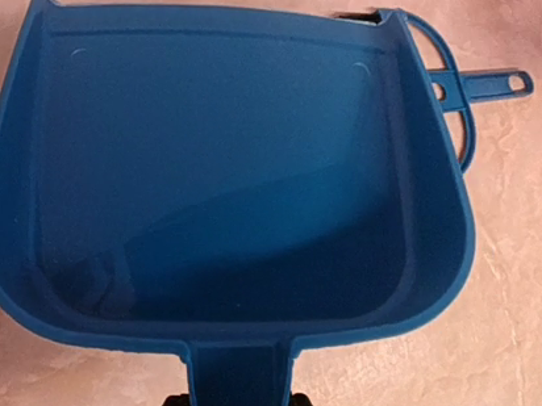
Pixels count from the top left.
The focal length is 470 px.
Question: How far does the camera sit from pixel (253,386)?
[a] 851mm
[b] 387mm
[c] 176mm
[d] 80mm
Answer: [d]

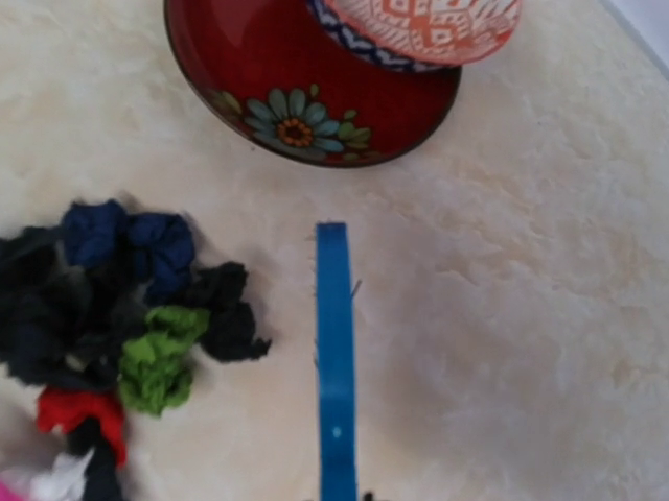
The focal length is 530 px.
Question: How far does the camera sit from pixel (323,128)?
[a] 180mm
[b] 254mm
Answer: [b]

